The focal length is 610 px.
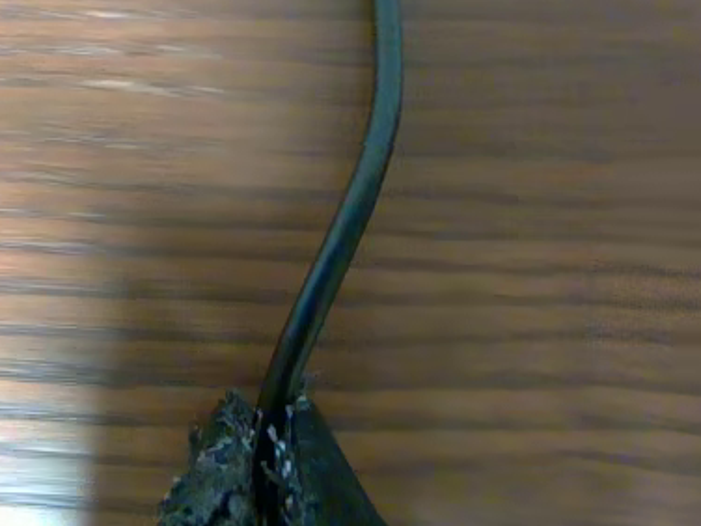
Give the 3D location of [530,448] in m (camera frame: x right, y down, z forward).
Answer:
(0.029, 0.030, 0.107)

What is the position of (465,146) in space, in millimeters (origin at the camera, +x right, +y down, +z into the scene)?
(19, -20, 107)

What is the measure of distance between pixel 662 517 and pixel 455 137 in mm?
71

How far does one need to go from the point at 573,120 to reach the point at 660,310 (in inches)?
1.39

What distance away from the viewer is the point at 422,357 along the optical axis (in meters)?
0.104

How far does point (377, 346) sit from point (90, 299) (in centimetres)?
4.8

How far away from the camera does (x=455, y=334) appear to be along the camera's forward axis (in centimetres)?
10.6

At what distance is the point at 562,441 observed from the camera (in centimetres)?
10.8

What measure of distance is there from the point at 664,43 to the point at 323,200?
0.217ft

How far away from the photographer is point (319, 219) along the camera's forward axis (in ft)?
0.336

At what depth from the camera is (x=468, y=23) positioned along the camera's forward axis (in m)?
0.108

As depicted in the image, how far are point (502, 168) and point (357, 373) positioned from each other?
4.3 cm

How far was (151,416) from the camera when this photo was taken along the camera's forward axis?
97 millimetres

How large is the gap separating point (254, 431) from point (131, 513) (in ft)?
0.089

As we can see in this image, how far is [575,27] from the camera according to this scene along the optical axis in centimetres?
11.1

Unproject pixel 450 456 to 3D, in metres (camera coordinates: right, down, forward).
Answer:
(0.016, 0.032, 0.105)

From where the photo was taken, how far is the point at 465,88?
108 millimetres

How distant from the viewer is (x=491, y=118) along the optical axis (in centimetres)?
10.8
